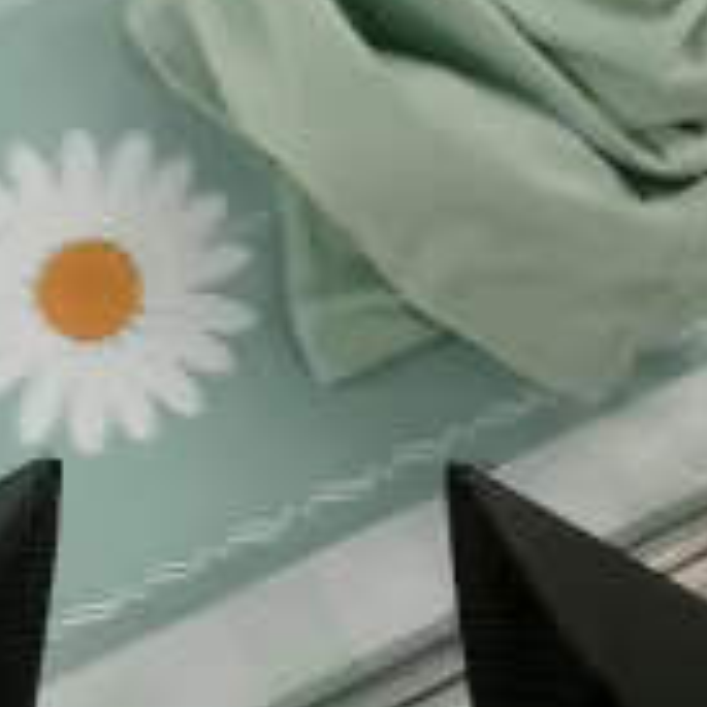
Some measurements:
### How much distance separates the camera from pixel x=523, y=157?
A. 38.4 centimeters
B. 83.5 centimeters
A

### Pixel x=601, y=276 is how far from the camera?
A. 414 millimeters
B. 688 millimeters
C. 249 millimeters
A

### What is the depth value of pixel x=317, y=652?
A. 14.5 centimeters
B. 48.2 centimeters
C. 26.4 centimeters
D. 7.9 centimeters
B

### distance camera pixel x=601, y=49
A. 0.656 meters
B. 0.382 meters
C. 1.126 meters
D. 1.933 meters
B

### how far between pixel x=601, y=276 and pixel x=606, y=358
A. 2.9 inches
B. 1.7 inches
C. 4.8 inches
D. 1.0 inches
B

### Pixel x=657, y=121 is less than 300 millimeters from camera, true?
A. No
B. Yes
A

